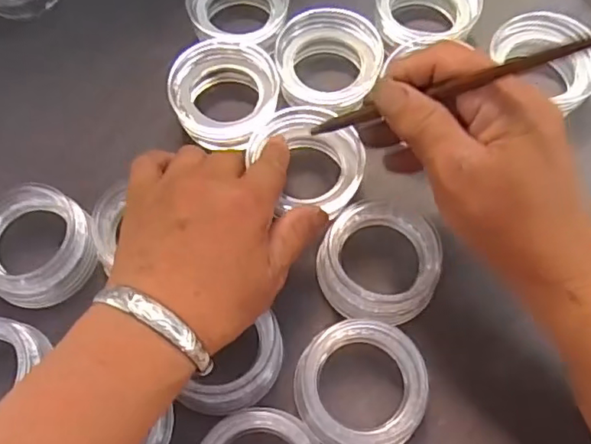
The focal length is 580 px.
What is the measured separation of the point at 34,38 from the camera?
41.4cm

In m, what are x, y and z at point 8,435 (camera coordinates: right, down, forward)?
(-0.104, 0.077, 0.204)

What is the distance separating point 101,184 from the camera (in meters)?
0.349

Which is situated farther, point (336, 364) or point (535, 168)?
point (336, 364)

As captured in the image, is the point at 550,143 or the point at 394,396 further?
the point at 394,396

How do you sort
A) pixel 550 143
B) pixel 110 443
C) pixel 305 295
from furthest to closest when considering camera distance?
pixel 305 295 → pixel 550 143 → pixel 110 443

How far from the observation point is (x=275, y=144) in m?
0.330

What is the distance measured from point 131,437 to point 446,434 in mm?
165

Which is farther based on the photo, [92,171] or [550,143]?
[92,171]

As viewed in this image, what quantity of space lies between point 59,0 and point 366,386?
35.8cm

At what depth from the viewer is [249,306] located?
0.864ft

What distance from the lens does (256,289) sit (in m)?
0.266

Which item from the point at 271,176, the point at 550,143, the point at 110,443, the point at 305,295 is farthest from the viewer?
the point at 305,295

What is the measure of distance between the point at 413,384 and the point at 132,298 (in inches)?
5.86

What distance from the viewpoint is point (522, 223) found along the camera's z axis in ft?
0.781

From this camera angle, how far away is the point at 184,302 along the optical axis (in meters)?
0.244

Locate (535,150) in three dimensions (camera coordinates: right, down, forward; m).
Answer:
(0.097, -0.029, 0.238)

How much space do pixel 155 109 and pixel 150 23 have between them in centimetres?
7.7

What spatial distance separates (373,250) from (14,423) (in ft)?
0.710

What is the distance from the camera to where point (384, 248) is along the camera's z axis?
35.1 cm

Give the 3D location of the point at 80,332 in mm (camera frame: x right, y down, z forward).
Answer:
(-88, 45, 230)

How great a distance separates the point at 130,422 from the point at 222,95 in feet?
0.758

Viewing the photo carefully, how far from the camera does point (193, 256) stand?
253 mm
